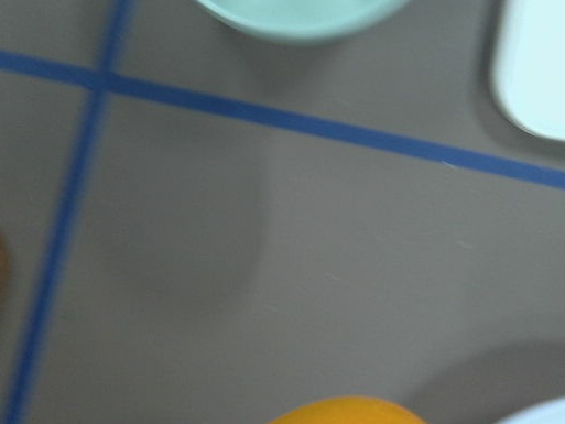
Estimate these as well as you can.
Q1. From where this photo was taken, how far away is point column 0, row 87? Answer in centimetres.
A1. It's about 26.9 centimetres away.

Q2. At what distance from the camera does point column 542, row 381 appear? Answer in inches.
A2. Approximately 11.0 inches.

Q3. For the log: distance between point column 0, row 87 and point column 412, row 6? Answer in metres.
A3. That's roughly 0.222 metres.

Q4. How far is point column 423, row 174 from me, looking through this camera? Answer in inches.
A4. It's 10.9 inches away.

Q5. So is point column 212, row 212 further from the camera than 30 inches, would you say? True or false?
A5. False

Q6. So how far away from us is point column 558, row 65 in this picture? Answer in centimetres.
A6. Around 27.8 centimetres.

